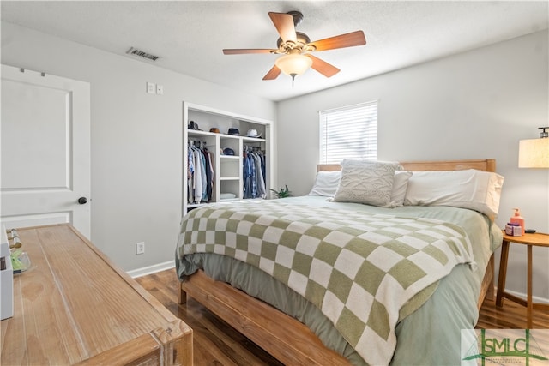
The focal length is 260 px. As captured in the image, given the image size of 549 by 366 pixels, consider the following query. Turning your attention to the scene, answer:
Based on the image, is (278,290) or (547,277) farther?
(547,277)

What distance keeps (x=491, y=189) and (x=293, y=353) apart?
206 cm

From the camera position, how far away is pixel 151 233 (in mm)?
2941

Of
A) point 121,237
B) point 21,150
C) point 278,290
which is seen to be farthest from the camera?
point 121,237

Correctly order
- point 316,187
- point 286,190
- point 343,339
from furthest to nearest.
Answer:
1. point 286,190
2. point 316,187
3. point 343,339

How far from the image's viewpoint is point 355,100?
343 cm

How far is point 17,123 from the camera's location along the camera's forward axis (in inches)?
81.2

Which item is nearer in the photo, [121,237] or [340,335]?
[340,335]

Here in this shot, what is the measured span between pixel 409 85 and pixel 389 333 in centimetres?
289

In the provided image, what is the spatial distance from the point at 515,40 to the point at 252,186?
11.3 feet

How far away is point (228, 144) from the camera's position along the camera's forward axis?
13.7ft

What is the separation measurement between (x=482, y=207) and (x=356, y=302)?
1717 mm

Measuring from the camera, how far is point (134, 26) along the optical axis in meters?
2.18

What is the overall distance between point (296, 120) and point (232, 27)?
82.9 inches

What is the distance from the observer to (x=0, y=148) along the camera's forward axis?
2000 millimetres

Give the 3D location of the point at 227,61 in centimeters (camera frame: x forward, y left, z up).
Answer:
(284, 51, 134)

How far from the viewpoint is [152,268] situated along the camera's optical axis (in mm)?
2930

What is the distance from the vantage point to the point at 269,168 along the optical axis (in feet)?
14.3

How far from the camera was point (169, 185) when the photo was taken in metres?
3.09

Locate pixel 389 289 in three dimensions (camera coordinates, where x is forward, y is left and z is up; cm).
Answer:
(94, -42, -39)

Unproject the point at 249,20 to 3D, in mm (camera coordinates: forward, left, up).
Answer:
(2064, 202, 1304)

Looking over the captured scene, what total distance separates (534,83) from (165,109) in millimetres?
3650

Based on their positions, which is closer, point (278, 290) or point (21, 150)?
point (278, 290)
